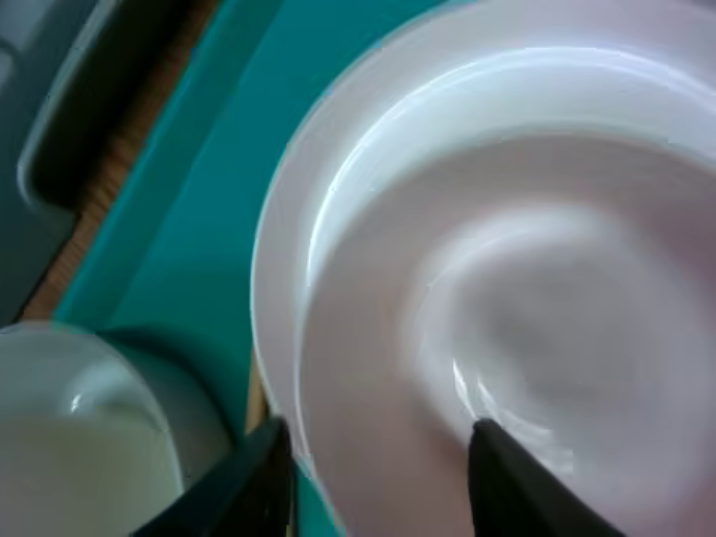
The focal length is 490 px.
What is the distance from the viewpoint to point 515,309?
0.156 metres

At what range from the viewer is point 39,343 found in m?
0.175

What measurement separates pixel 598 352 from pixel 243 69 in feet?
0.581

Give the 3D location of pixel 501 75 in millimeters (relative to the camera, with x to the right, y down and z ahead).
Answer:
(49, -66, 161)

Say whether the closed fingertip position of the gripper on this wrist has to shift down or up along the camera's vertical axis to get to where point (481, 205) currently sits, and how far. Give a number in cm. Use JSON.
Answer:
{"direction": "up", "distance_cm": 5.5}

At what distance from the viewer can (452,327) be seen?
0.162 meters

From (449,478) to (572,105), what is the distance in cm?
12.8

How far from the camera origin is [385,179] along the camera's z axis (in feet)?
0.560

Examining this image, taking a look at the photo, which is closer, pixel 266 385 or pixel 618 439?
pixel 618 439

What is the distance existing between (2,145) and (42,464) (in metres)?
0.125

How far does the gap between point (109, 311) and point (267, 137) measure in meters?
0.102

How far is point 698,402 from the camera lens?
134mm

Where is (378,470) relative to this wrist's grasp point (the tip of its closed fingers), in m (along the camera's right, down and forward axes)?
(0.003, 0.031, 0.061)

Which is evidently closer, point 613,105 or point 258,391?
point 613,105

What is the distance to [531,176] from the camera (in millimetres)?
151

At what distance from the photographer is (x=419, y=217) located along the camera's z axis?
0.520 ft

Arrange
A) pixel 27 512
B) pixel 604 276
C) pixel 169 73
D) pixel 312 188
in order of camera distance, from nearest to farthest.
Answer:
pixel 27 512, pixel 604 276, pixel 312 188, pixel 169 73

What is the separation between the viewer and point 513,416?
0.500 ft

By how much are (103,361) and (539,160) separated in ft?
0.600

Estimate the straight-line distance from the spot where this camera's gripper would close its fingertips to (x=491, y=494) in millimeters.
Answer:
25

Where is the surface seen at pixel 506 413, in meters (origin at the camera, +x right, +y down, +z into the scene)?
(0.048, 0.047, 0.153)

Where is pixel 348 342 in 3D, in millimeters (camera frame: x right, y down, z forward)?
(-3, 25, 163)

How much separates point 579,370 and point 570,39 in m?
0.106

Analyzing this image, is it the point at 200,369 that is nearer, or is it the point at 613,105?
the point at 613,105

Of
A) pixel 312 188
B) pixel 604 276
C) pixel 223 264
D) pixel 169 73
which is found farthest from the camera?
pixel 169 73

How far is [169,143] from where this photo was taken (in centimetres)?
20.6

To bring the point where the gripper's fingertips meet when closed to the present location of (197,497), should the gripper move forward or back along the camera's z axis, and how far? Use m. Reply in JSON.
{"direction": "back", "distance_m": 0.031}
